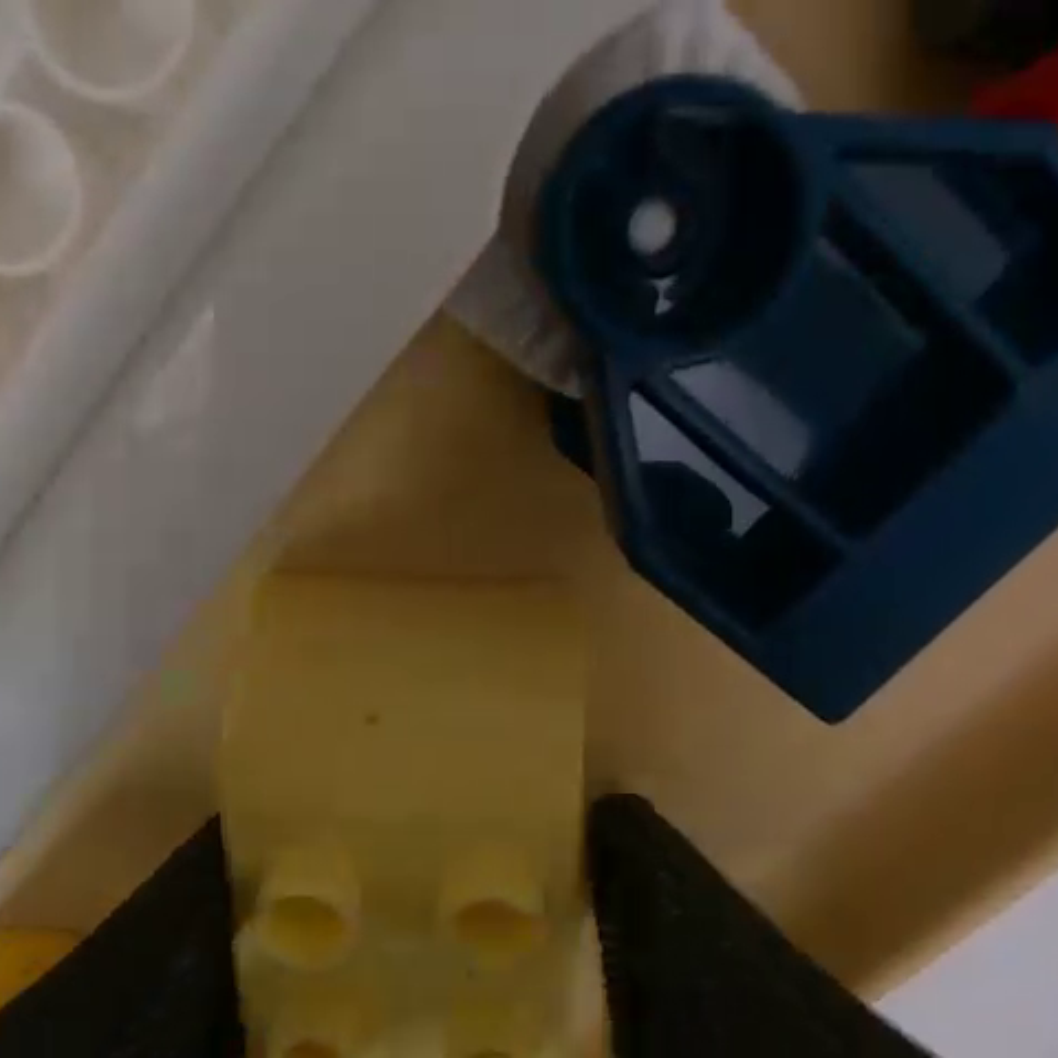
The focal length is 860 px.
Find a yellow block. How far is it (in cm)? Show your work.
Location: (402, 717)
Edges: (222, 818), (584, 805)
Span in the image = sqrt((584 - 222)^2 + (818 - 805)^2) = 362 px
Real span ≈ 3.1 cm
Depth = focal length * real span / span in the image = 860 * 3.1 / 362 = 7.4 cm
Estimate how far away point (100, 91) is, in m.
0.066
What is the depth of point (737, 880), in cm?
9.6
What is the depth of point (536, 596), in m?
0.085
